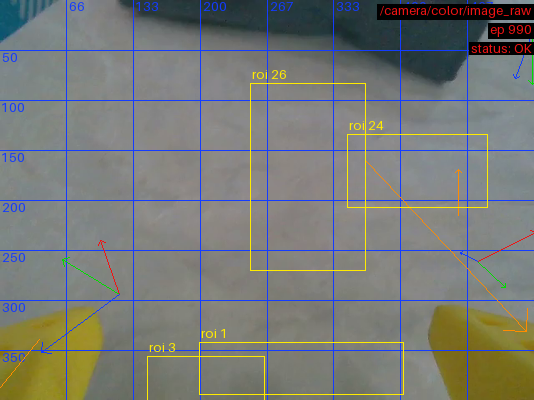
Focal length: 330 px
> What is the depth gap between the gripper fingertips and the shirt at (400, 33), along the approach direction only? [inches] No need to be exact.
7 inches
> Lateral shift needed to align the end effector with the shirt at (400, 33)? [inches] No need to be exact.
right 4 inches
